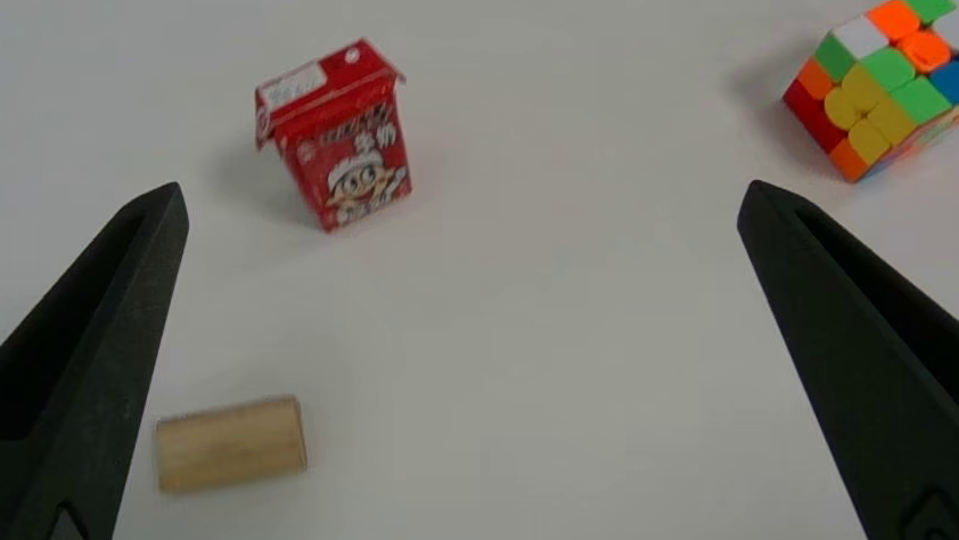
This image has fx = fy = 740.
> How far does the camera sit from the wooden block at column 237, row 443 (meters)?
about 0.308 meters
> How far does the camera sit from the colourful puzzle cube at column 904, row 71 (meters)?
about 0.306 meters
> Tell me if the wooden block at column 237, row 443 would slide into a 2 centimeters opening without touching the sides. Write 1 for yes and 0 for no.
0
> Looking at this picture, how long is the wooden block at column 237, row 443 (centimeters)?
about 6.2 centimeters
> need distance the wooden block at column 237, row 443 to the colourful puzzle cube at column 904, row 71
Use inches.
about 12.6 inches
